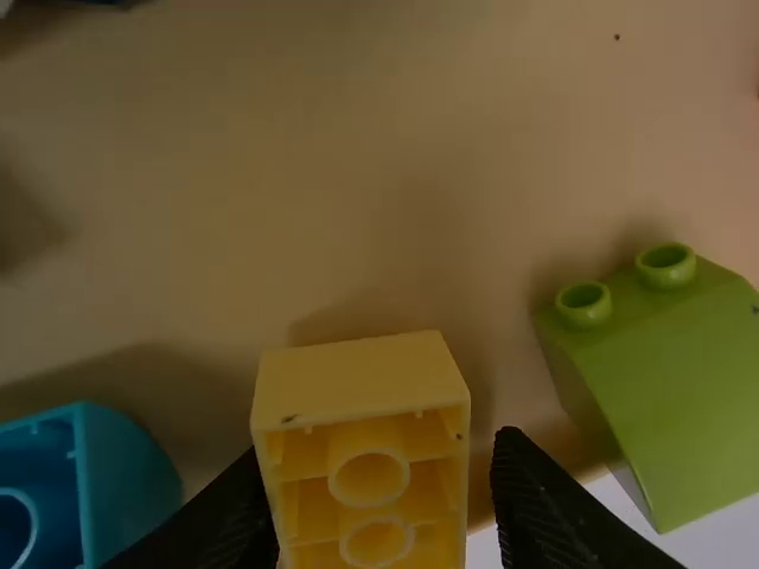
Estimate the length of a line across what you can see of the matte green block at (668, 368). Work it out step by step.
Actual span ~ 4.3 cm
Endpoints: (624, 266), (728, 504)
Span in the image = sqrt((728 - 624)**2 + (504 - 266)**2) = 260 px
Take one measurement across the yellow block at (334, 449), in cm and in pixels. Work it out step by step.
Actual span ~ 3.2 cm
Endpoints: (256, 449), (469, 449)
Span in the image = 469 - 256 = 213 px
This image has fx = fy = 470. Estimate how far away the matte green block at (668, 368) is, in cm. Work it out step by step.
Depth = focal length * actual span / span in the image = 470 * 4.3 / 260 = 7.8 cm
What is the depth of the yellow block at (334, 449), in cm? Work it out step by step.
Depth = focal length * actual span / span in the image = 470 * 3.2 / 213 = 7.1 cm
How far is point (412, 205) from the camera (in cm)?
7.9
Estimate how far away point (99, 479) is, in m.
0.064
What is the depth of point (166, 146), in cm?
7.0
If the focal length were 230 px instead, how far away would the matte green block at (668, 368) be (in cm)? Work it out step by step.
Depth = focal length * actual span / span in the image = 230 * 4.3 / 260 = 3.8 cm
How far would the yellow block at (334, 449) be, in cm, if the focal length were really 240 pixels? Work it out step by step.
Depth = focal length * actual span / span in the image = 240 * 3.2 / 213 = 3.6 cm
